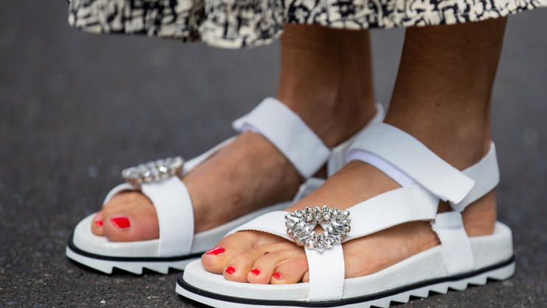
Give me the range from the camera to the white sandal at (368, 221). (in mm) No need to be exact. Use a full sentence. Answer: Along the camera's viewing axis, the white sandal at (368, 221) is 809 mm out.
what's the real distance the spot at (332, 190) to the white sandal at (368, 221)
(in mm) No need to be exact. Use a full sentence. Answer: Going straight from the spot at (332, 190) to the white sandal at (368, 221) covers 42 mm.
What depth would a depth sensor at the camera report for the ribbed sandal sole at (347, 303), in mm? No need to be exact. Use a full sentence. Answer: Relative to the camera, the ribbed sandal sole at (347, 303) sits at a depth of 794 mm.
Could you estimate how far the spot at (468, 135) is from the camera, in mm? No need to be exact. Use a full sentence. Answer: The z-distance from the camera to the spot at (468, 135) is 854 mm.
